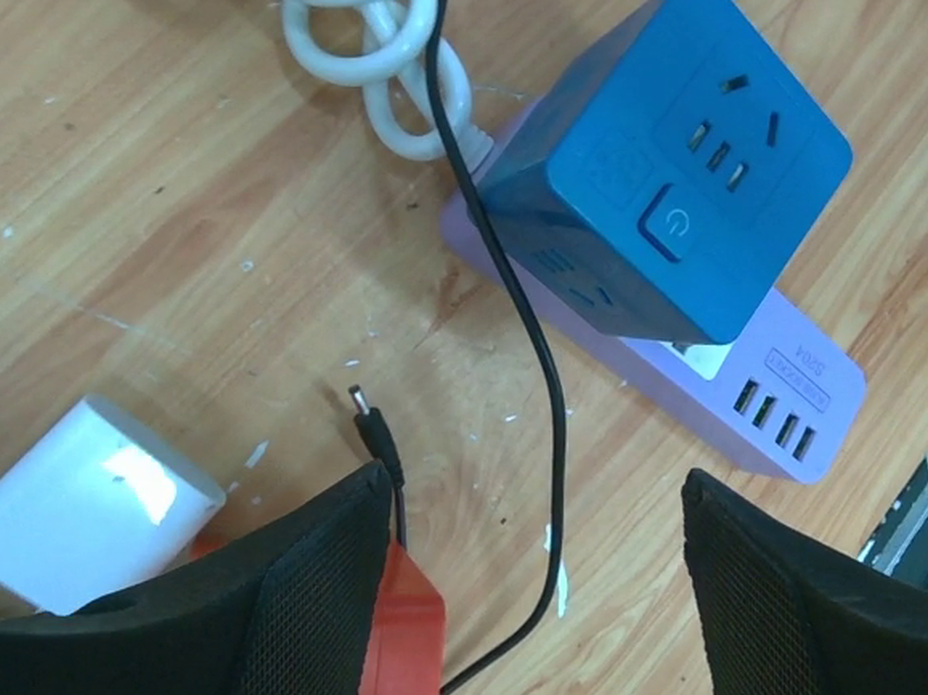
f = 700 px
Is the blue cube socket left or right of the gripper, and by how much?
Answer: Right: 2.6 cm
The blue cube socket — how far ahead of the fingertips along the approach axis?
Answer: Approximately 4.5 cm
